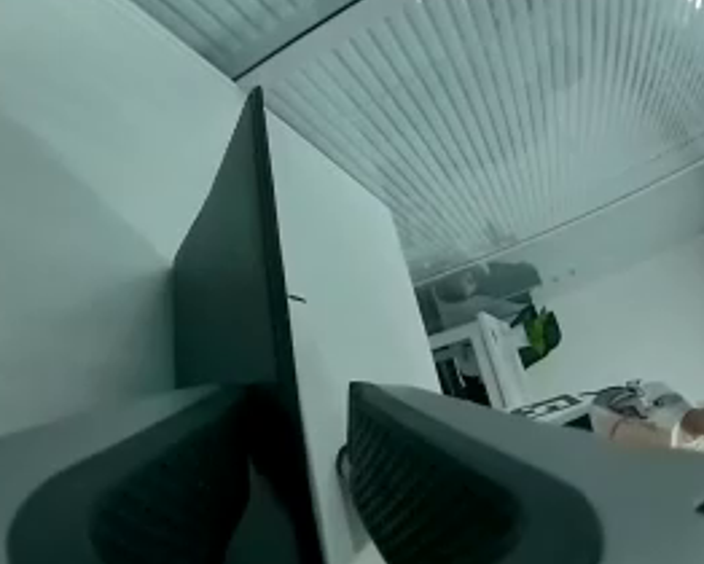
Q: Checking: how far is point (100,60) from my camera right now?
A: 8.6 in
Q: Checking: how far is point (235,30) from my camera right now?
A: 13.5 in
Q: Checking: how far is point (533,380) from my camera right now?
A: 128.3 in
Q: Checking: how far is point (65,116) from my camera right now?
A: 7.4 in
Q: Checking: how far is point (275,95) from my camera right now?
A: 17.8 in
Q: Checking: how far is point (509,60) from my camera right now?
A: 19.8 in
